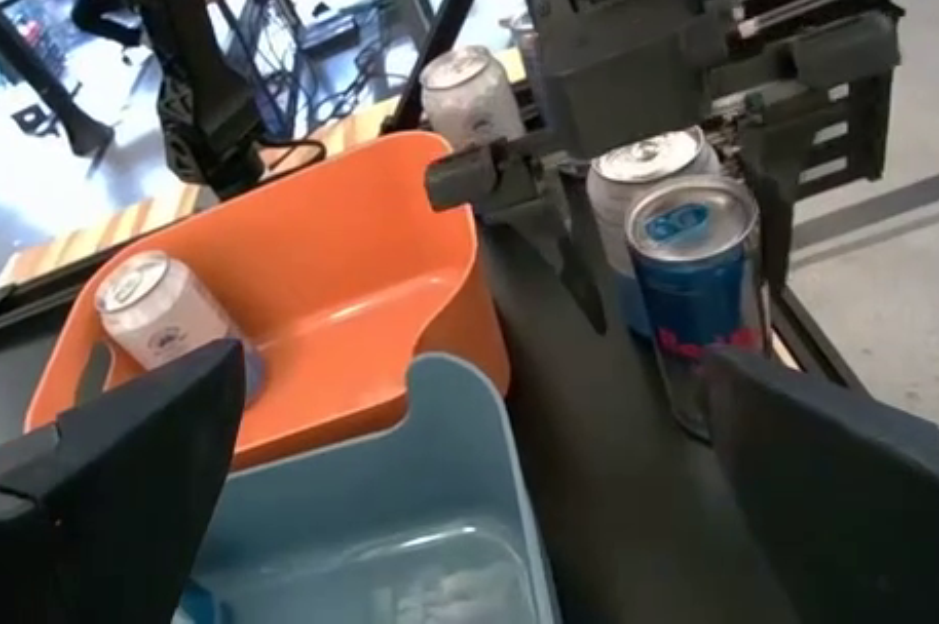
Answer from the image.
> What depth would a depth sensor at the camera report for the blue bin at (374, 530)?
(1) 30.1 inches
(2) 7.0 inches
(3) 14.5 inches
3
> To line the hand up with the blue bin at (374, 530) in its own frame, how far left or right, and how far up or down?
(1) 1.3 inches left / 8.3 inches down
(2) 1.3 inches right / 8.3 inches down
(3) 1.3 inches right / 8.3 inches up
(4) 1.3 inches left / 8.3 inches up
1
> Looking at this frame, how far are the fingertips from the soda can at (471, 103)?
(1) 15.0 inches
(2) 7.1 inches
1
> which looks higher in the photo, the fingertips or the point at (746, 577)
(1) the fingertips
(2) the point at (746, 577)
1
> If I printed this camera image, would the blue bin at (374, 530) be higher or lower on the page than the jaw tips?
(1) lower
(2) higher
1
